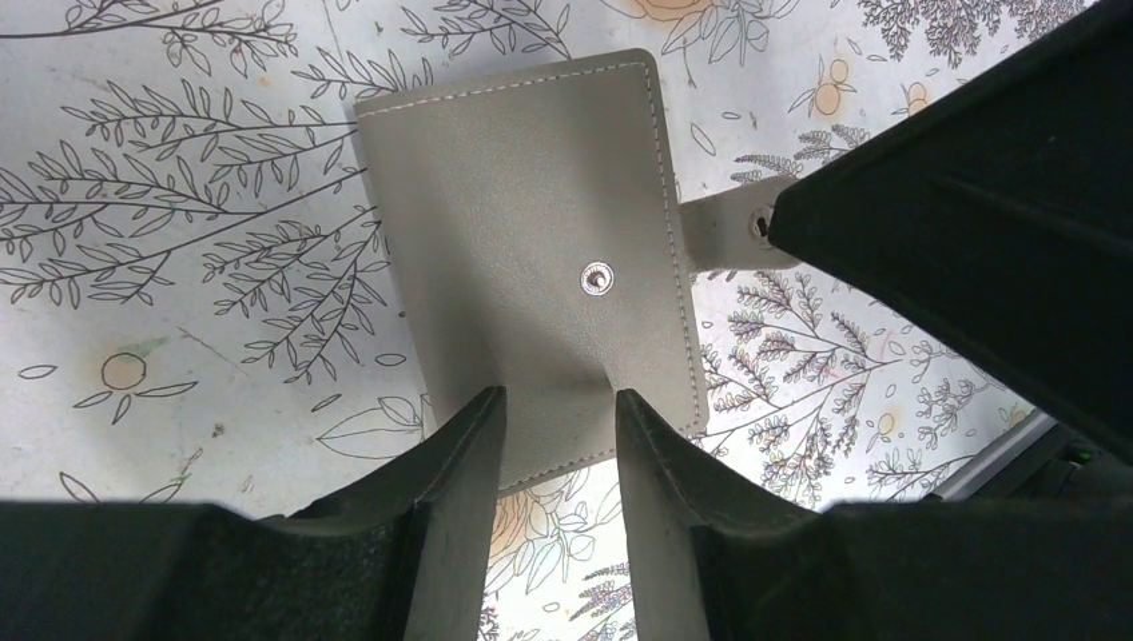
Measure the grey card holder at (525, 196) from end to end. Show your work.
Physical size ~ 10.1 cm
Edges: (503, 75), (577, 466)
Size in the image = sqrt((577 - 503)**2 + (466 - 75)**2) = 398 px
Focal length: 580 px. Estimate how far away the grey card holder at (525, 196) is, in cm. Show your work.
Distance = focal length * physical size / size in the image = 580 * 10.1 / 398 = 14.7 cm
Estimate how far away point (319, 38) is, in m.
0.133
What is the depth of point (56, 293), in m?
0.119
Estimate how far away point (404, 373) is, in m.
0.151
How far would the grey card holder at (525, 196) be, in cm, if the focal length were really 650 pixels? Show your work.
Distance = focal length * physical size / size in the image = 650 * 10.1 / 398 = 16.5 cm
